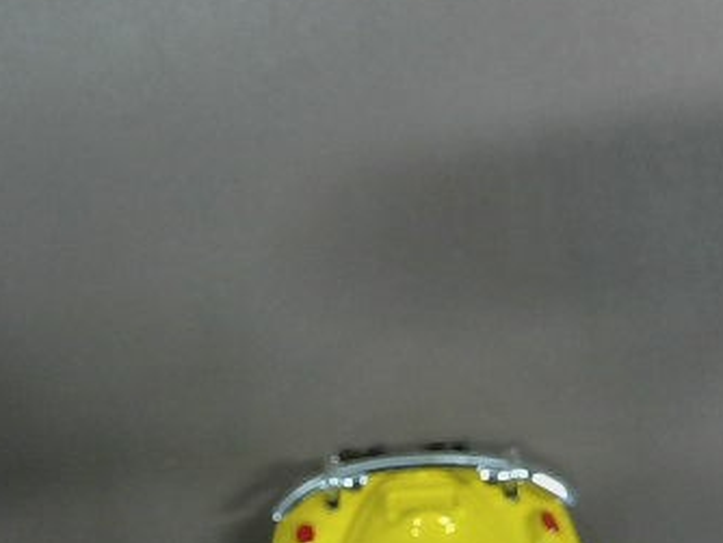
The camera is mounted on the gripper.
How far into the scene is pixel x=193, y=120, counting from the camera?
0.134 m

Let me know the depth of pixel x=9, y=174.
0.135 m

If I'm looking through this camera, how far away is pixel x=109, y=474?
0.142 m

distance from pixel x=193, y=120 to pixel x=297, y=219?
0.019 m

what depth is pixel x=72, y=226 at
0.136 m

